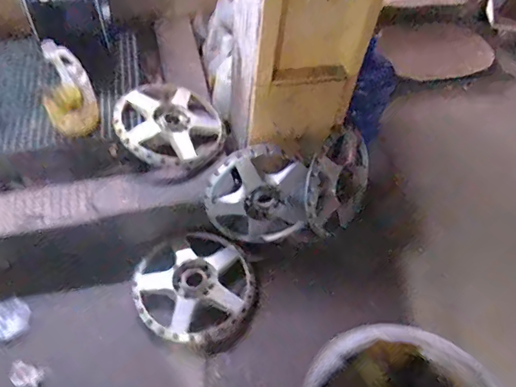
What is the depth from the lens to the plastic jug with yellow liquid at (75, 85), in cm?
133.6
